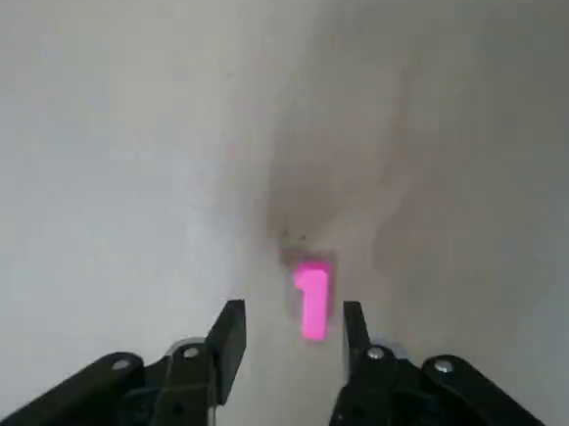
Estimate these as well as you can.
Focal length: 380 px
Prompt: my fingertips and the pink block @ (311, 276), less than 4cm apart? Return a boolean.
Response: true

